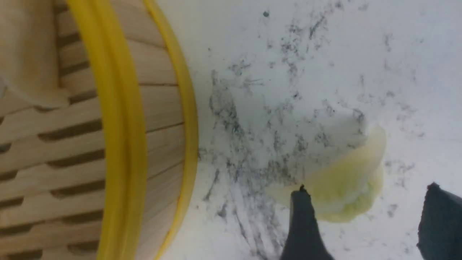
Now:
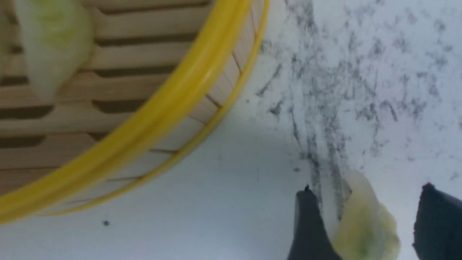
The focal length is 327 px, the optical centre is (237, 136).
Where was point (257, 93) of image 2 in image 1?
[204, 198]
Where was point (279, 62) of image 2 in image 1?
[217, 167]
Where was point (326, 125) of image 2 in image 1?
[267, 223]
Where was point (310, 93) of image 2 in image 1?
[248, 194]
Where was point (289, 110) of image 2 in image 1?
[233, 212]
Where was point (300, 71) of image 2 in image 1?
[236, 175]
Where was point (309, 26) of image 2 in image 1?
[237, 129]
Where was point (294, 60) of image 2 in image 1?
[229, 164]
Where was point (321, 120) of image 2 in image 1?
[262, 219]
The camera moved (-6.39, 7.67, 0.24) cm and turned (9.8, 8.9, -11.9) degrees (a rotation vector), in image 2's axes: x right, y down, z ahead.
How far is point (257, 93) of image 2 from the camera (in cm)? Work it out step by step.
Same point in image 1: (204, 198)
Lens distortion: small
With the camera's turn undone = (204, 198) rotated by (-9.8, -8.9, 11.9) degrees = (129, 247)
Disparity in y = 247 - 93 = 154 px
Pixels from centre = 247 - 136 = 111 px
Depth = (focal length · move down - pixels from centre · move ahead) / disparity = (327 · 7.67 - 111 · 0.24) / 154 = (2508.09 - 26.64) / 154 = 2481.45 / 154 = 16.1 cm
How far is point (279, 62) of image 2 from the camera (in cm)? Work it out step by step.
Same point in image 1: (217, 167)
Lens distortion: small
With the camera's turn undone = (217, 167) rotated by (-9.8, -8.9, 11.9) degrees = (152, 215)
Disparity in y = 215 - 62 = 153 px
Pixels from centre = 215 - 136 = 79 px
Depth = (focal length · move down - pixels from centre · move ahead) / disparity = (327 · 7.67 - 79 · 0.24) / 153 = (2508.09 - 18.96) / 153 = 2489.13 / 153 = 16.3 cm
